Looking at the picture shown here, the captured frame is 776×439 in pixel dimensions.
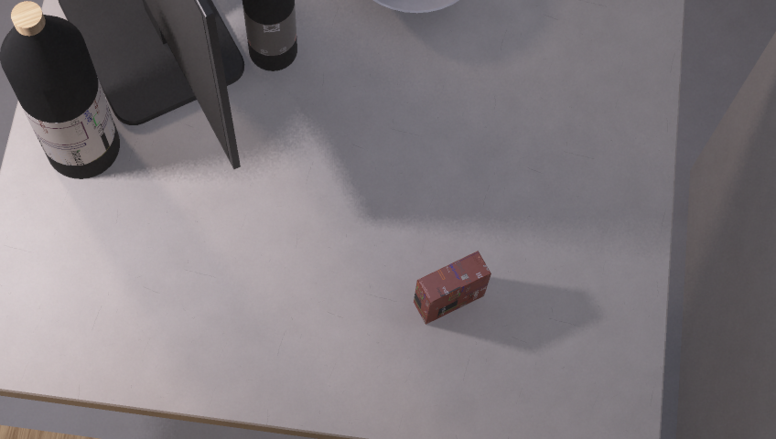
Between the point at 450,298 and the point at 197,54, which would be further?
the point at 450,298

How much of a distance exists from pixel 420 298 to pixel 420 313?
0.136ft

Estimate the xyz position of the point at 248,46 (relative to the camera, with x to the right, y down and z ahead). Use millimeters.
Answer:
(-170, -211, 1636)

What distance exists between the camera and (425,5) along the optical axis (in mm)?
1676

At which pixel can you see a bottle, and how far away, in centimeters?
[59,91], 138.6 centimeters

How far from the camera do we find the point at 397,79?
1653 mm

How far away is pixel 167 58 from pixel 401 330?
1.452 ft

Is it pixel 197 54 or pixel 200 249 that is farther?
pixel 200 249

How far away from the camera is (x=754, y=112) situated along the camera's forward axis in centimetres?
200.4

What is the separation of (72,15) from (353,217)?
43.4 centimetres

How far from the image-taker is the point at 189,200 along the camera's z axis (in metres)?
1.586

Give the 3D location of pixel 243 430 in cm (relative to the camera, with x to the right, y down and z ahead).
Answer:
(-23.8, 34.8, 221.9)

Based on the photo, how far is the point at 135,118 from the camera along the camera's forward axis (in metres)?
1.611

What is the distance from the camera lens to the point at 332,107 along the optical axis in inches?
64.42

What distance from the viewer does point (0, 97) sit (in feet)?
7.944

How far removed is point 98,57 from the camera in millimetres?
1639

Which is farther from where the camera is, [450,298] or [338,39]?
[338,39]

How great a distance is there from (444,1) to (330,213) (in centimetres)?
30.9
